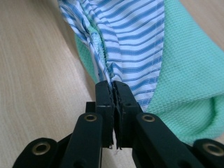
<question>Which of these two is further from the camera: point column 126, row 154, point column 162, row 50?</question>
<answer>point column 162, row 50</answer>
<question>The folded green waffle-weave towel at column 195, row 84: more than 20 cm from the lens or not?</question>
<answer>no</answer>
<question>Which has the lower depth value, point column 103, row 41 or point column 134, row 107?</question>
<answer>point column 134, row 107</answer>
